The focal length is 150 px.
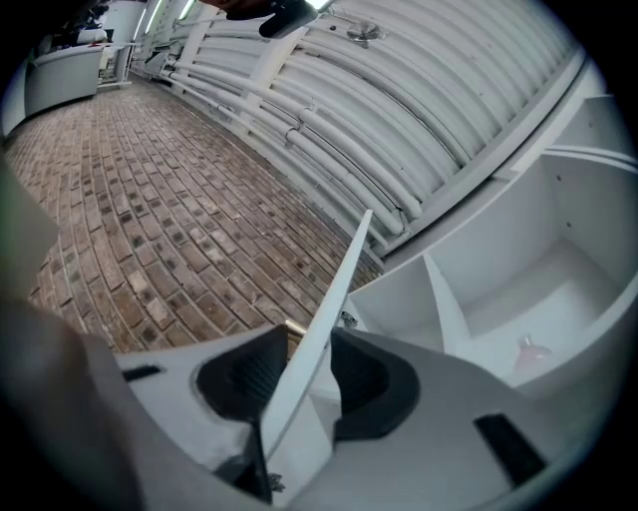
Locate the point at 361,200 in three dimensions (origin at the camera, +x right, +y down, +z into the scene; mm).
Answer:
(293, -335, 879)

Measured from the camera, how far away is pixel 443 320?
0.163 metres

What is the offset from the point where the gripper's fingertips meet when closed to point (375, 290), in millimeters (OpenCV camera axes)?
(197, 60, 332)

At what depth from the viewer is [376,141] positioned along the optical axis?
97.2 centimetres

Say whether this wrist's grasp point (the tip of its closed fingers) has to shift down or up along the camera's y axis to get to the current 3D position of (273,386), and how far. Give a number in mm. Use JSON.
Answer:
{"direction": "down", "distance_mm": 32}

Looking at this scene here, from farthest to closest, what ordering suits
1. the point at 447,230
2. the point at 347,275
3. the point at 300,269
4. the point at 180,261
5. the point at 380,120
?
the point at 380,120 → the point at 447,230 → the point at 300,269 → the point at 180,261 → the point at 347,275

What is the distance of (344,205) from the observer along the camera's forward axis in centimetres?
95.3

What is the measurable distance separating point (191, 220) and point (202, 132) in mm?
914

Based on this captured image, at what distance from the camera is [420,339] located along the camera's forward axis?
0.375 m

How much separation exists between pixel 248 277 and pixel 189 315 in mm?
212

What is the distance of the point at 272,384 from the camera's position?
0.250ft

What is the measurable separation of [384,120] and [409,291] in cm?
126.2

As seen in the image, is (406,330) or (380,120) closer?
(406,330)

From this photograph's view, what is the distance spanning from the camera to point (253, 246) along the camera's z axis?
1.825ft

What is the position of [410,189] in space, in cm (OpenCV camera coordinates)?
(78.9, -53.4, 105.6)

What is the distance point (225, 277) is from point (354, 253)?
1.385ft

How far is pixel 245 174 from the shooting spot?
774mm

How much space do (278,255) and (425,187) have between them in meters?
1.250

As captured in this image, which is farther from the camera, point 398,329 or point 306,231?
point 306,231

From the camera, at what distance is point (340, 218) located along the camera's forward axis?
3.630 ft

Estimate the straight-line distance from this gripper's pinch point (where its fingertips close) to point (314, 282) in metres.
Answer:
0.529

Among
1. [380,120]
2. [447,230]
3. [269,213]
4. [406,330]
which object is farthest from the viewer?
[380,120]

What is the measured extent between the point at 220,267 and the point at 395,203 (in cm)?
130.8

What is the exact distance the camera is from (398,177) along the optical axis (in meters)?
1.050

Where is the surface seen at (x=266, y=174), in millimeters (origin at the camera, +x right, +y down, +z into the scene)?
(-311, -527, 899)

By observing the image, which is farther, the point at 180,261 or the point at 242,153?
the point at 242,153

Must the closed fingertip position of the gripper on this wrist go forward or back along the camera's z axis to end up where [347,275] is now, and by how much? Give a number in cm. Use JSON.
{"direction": "forward", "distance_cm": 3.6}
